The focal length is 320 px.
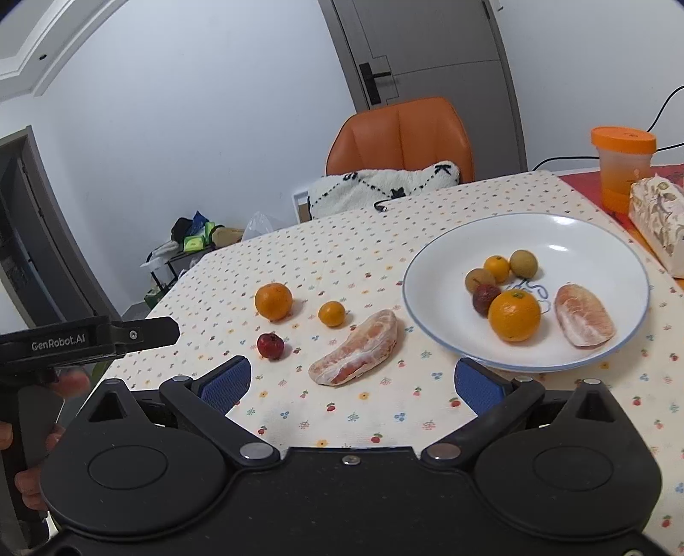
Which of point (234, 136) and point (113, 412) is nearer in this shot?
point (113, 412)

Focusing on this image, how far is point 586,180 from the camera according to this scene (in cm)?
40.9

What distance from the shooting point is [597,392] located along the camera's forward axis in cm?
6.7

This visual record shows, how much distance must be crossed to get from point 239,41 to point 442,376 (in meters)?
1.900

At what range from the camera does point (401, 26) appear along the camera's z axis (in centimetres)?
123.7

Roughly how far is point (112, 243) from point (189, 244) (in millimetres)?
987

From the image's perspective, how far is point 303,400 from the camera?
9.22 inches

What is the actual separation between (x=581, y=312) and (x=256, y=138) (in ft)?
5.941

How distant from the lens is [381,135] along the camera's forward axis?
3.061 feet

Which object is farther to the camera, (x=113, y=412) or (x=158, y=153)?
(x=158, y=153)

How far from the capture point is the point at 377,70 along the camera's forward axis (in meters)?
1.386

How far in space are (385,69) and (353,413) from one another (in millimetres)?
1679

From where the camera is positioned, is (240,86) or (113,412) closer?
(113,412)

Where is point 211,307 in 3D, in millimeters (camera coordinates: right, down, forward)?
(-196, 35, 418)

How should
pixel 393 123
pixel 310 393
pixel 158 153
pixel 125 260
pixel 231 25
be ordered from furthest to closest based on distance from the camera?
pixel 125 260, pixel 158 153, pixel 231 25, pixel 393 123, pixel 310 393

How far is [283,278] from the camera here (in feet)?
1.381

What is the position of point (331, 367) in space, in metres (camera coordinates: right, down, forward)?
(-0.016, 0.064, 0.237)

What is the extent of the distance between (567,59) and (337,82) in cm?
113.8

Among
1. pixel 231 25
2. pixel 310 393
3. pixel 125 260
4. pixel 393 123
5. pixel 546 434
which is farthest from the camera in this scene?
pixel 125 260

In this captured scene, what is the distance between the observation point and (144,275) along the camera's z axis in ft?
7.187

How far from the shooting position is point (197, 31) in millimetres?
1250

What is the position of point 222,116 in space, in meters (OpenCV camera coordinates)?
(-0.741, -0.953, 1.557)

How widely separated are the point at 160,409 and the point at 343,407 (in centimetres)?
16.2
